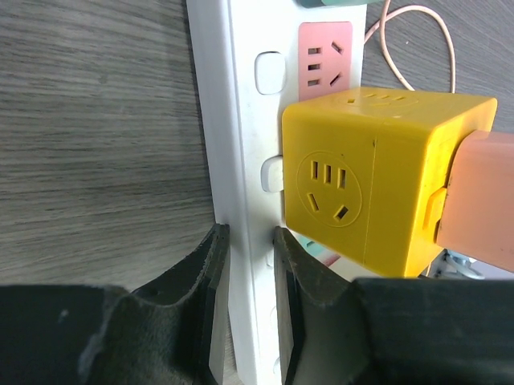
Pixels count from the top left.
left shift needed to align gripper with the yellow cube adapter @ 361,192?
No.
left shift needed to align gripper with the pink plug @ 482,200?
No.
